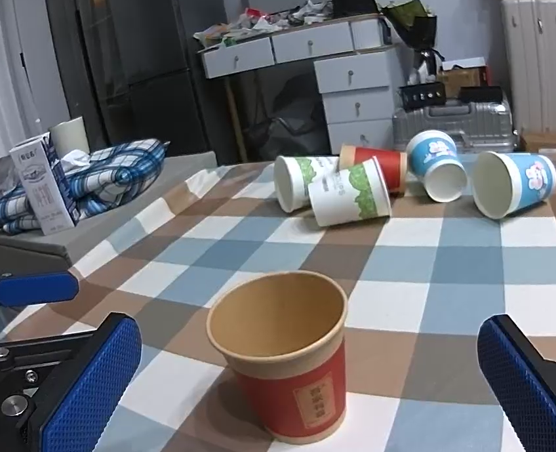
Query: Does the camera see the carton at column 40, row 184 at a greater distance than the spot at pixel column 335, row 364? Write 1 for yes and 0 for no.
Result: 1
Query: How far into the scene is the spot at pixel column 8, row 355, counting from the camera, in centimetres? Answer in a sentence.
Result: The spot at pixel column 8, row 355 has a depth from the camera of 11.9 cm.
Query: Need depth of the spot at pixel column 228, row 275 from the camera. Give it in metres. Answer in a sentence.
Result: The estimated depth of the spot at pixel column 228, row 275 from the camera is 0.406 m.
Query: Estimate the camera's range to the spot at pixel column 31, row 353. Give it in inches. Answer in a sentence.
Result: From where the picture was taken, the spot at pixel column 31, row 353 is about 4.9 in away.
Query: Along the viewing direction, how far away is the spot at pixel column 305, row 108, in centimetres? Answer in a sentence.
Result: In camera coordinates, the spot at pixel column 305, row 108 has a depth of 204.3 cm.
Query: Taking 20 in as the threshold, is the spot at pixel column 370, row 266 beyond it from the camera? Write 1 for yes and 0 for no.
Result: 0
